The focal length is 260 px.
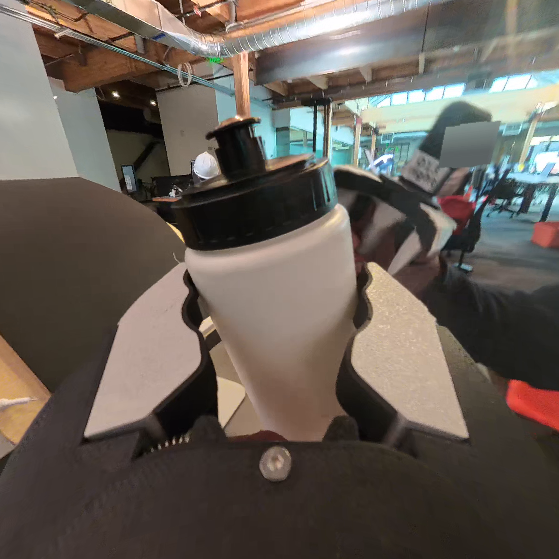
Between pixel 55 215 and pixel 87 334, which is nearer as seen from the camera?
pixel 87 334

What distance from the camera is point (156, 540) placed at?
40mm

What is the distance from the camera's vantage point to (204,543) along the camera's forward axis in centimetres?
3.9

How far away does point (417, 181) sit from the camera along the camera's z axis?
0.281m

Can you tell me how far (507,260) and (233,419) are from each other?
3866mm

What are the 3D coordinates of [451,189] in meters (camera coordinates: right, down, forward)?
(0.979, -0.509, 1.492)

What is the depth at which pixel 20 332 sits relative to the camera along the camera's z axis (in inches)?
10.50

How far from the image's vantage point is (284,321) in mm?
99

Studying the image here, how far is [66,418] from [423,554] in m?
0.074

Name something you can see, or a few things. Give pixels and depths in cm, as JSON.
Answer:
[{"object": "white bottle", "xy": [276, 295], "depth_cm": 9.3}]

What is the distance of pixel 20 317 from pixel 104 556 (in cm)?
34.4

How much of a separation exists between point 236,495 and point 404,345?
5.9 cm

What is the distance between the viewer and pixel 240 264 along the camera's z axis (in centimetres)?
8.8

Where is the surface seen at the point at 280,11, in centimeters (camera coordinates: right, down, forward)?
(2.2, -356.4, 350.4)

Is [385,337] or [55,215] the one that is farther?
[55,215]

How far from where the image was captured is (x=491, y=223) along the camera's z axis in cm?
495.5

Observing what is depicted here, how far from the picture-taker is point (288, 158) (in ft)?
0.329

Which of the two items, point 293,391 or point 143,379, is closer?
point 143,379
